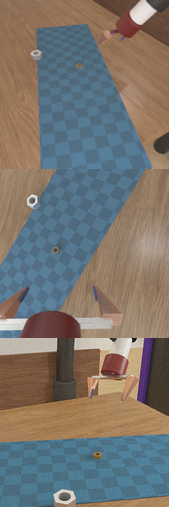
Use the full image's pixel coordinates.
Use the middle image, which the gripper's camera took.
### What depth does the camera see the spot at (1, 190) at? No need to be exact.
That's 32 cm.

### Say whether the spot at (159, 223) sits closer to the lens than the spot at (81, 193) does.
Yes

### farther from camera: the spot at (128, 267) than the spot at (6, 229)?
No

